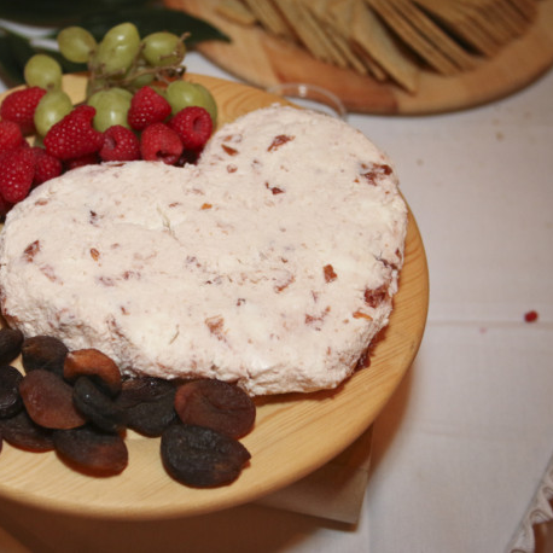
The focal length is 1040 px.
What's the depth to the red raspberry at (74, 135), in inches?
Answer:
22.1
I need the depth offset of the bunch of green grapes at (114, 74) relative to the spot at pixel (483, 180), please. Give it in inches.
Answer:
-5.1
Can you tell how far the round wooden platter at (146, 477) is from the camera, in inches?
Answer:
18.5
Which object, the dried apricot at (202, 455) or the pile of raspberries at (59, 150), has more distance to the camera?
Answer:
pile of raspberries
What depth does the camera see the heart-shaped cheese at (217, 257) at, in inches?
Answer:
20.3
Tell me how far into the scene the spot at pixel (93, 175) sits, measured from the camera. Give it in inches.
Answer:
21.6
